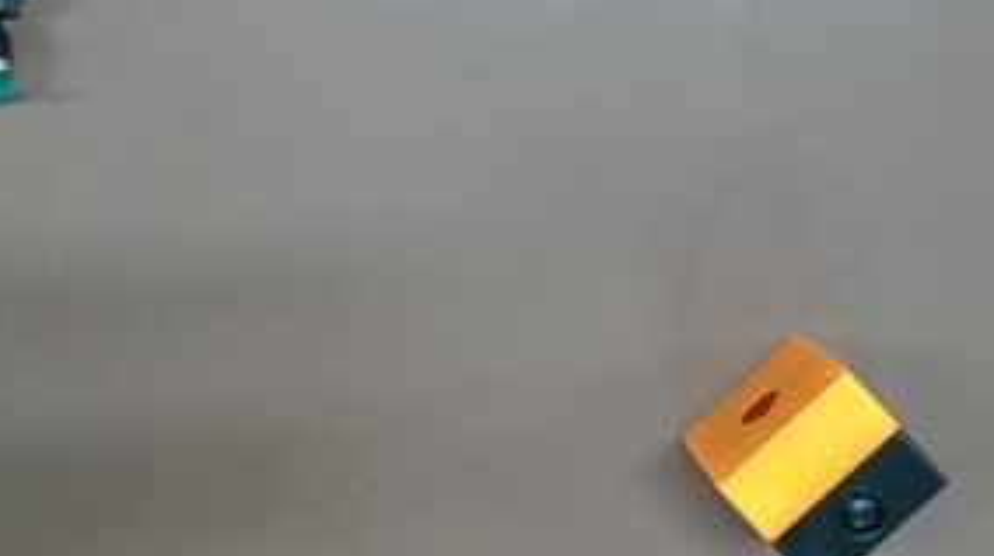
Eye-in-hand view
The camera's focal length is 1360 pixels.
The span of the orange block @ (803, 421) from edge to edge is 7.2 cm.
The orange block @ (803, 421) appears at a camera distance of 55.5 cm.
